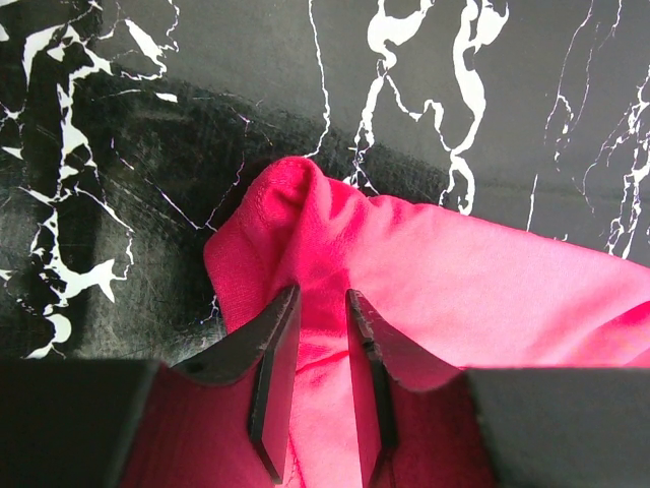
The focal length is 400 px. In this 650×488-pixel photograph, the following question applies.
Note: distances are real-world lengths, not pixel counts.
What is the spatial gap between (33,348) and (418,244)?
14.3 centimetres

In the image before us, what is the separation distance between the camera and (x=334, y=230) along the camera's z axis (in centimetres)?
14.3

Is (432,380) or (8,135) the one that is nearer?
(432,380)

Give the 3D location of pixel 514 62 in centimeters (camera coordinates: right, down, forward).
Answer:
(8.4, -8.3, 17.6)

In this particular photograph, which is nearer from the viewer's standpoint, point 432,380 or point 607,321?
point 432,380

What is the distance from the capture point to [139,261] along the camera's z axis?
0.13 metres

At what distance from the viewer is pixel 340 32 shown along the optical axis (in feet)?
0.47

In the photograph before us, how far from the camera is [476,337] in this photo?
196 mm

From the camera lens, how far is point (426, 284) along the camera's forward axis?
0.573ft

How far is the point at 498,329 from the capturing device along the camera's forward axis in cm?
20.0

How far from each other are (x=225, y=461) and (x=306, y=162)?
0.10 meters

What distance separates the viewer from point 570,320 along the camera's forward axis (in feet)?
0.71

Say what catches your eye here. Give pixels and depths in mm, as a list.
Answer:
- pink cloth [457, 285]: 182 mm

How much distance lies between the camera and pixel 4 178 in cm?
11.4

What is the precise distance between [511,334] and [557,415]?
0.19 metres

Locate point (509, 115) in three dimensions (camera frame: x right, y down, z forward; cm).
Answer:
(8.4, -6.1, 18.1)

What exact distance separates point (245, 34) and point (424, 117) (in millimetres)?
77
